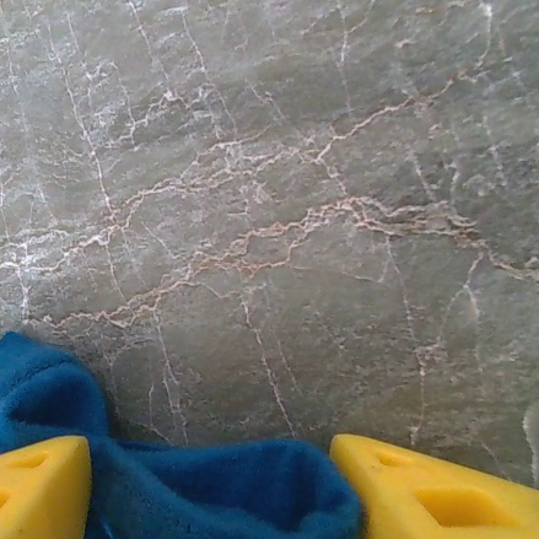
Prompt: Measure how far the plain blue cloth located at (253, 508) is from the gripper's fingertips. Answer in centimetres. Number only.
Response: 1.2

